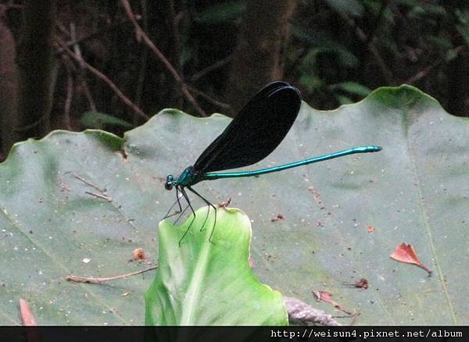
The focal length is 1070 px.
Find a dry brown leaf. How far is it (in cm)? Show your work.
Location: (408, 256)
Edges: (395, 248), (431, 271)
Size in pixels = √((431 - 395)² + (271 - 248)²) = 43 px
True size ≈ 1.5 cm
Depth = focal length · true size / size in pixels = 1070 · 1.5 / 43 = 37.3 cm
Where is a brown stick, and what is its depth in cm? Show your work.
Location: (102, 78)
Edges: (55, 39), (148, 119)
Size in pixels = √((148 - 55)² + (119 - 39)²) = 123 px
True size ≈ 8.4 cm
Depth = focal length · true size / size in pixels = 1070 · 8.4 / 123 = 73.1 cm
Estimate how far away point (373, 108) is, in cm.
42.0
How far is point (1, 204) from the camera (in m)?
0.375
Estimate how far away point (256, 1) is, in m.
0.572
